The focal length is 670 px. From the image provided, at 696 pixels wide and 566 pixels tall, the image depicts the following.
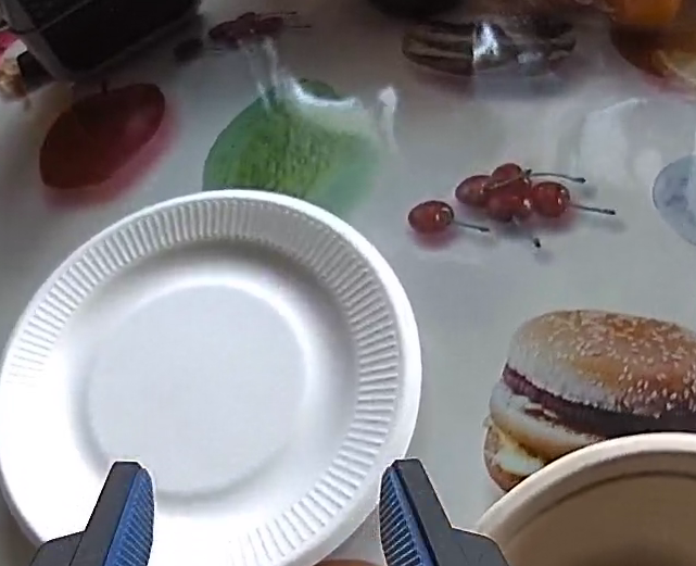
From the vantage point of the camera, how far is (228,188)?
31.7 centimetres

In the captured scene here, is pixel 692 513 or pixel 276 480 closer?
pixel 692 513

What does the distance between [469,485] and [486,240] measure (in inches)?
3.98

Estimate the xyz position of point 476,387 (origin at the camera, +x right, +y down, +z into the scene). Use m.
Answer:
(0.048, 0.038, 0.242)

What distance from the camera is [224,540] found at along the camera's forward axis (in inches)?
8.66

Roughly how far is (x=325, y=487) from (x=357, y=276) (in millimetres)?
84

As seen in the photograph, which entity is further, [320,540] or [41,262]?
[41,262]

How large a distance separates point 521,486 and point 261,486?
0.104m

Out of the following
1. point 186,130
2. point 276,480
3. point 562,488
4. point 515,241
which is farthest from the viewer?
point 186,130

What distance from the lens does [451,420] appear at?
23.7 cm

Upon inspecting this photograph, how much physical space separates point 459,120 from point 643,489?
195 millimetres

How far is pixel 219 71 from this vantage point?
36.8 cm

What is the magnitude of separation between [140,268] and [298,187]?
81mm

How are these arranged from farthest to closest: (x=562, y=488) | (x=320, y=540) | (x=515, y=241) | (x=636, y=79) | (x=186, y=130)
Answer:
(x=186, y=130), (x=636, y=79), (x=515, y=241), (x=320, y=540), (x=562, y=488)

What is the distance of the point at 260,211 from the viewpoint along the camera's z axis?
0.288m

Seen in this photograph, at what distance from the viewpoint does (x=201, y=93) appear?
361 millimetres

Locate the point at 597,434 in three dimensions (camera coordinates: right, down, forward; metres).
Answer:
(0.090, 0.052, 0.223)

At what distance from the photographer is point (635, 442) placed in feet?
0.553

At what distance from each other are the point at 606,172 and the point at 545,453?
129mm

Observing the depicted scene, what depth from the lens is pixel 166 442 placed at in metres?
0.250

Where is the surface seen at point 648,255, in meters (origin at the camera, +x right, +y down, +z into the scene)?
(0.123, -0.012, 0.254)

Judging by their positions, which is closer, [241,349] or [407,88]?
[241,349]

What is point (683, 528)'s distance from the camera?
0.569ft
